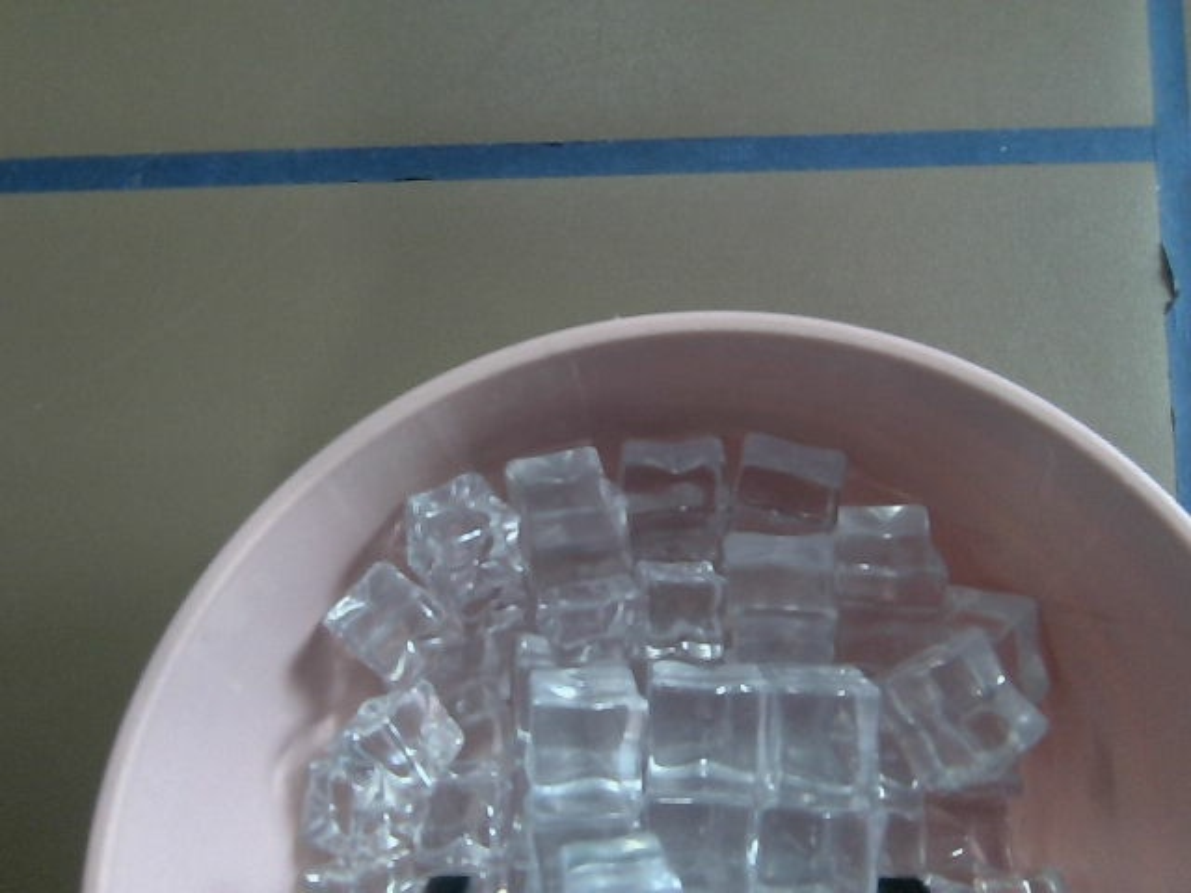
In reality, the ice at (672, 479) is 22 mm wide.
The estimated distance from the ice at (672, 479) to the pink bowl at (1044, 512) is 73 mm.
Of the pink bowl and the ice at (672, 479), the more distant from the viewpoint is the ice.
